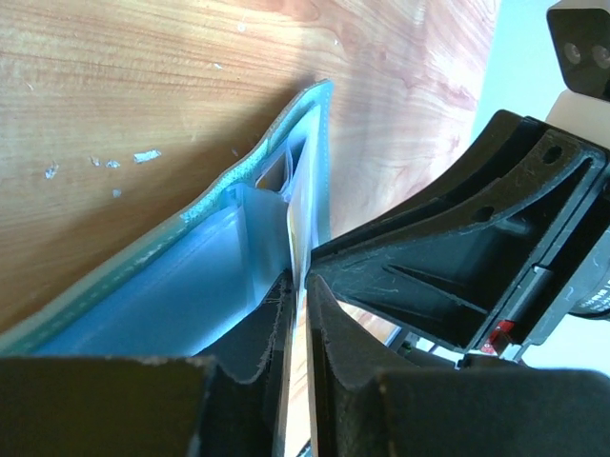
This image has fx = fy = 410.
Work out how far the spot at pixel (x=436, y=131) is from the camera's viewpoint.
about 15.8 inches

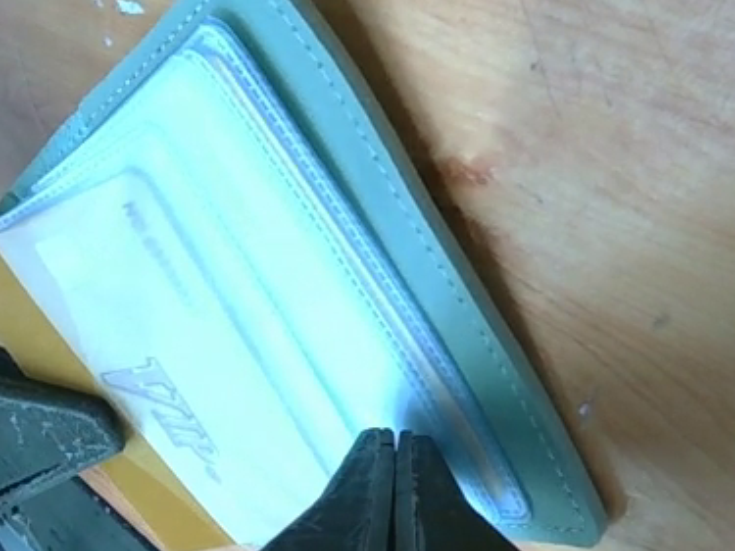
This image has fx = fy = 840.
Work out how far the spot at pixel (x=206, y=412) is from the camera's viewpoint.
about 6.8 inches

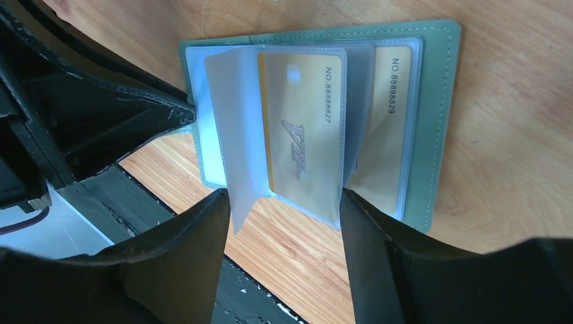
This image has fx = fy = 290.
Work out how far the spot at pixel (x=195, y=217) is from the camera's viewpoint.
about 4.0 inches

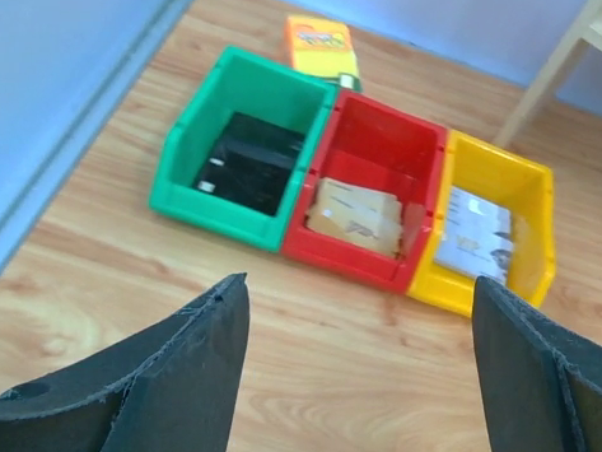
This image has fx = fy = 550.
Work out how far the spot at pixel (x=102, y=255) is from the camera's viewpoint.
about 19.4 inches

